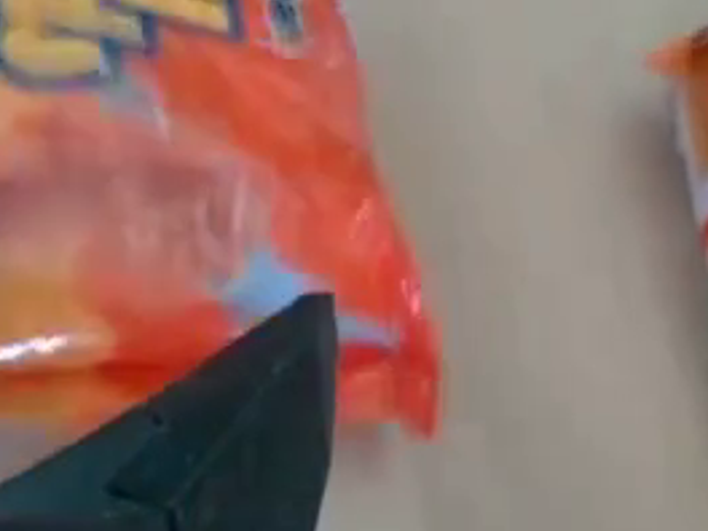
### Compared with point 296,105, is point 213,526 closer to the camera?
Yes

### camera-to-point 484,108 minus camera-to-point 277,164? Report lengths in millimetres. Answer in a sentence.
Taking point 277,164 as the reference, point 484,108 is farther away by 53 mm.

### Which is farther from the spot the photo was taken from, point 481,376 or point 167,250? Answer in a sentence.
Of point 481,376 and point 167,250, the more distant from the viewpoint is point 481,376.

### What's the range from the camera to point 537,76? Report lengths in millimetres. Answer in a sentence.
Relative to the camera, point 537,76 sits at a depth of 203 mm.

